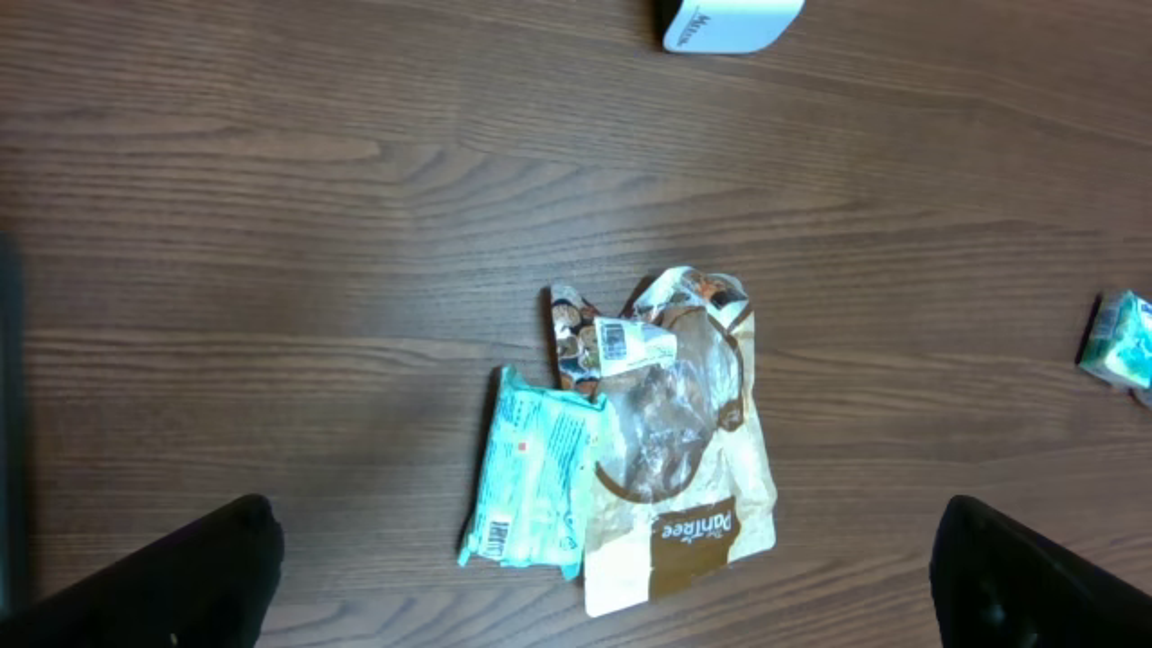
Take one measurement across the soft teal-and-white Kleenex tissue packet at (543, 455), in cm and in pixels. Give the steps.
Actual size ≈ 11.3 cm
Edges: (519, 566), (558, 392)
Apparent size = √((558 - 519)² + (566 - 392)²) = 178 px
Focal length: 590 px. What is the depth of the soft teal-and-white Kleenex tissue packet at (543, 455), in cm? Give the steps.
Depth = focal length × actual size / apparent size = 590 × 11.3 / 178 = 37.5 cm
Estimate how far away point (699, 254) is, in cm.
42.2
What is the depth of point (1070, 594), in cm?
6.7
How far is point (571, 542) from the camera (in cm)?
37.1
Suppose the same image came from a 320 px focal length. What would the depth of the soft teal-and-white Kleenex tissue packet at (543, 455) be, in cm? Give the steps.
Depth = focal length × actual size / apparent size = 320 × 11.3 / 178 = 20.3 cm
